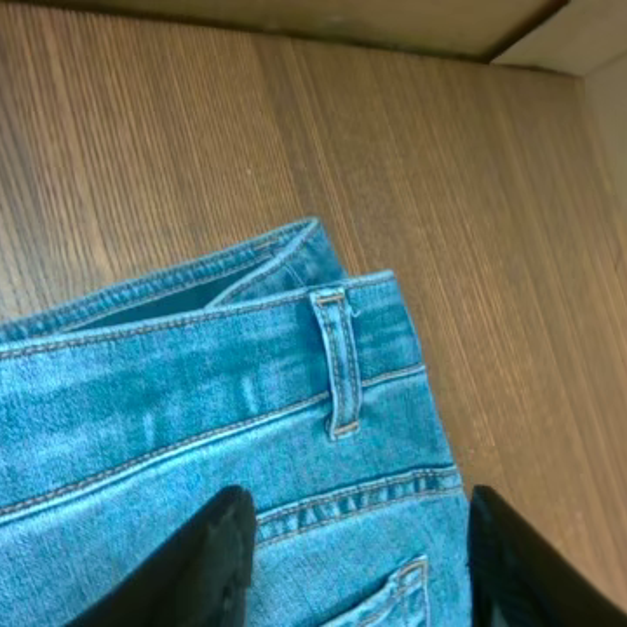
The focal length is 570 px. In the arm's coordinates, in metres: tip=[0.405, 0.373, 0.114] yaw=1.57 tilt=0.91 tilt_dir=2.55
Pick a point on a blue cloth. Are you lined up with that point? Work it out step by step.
Blue cloth: pixel (26, 441)
Where the gripper would land if it went straight down: (160, 488)
Error right in the image ≈ -0.041 m
Error up in the image ≈ 0.014 m
Image right, in the arm's axes = (cos(yaw), sin(yaw)) = (cos(1.57), sin(1.57)) = (0.001, 1.000)
Image up, in the arm's axes = (-sin(yaw), cos(yaw)) = (-1.000, 0.001)
Move = error right × image right + error up × image up = -0.041 × (0.001, 1.000) + 0.014 × (-1.000, 0.001) = (-0.014, -0.041) m
Goal = tip + move = (0.405, 0.373) + (-0.014, -0.041) = (0.391, 0.332) m
Distance to move = √((-0.014)² + (-0.041)²) = 0.043 m
Lined up (within 0.02 m)? 0.043 ≥ 0.02, so no
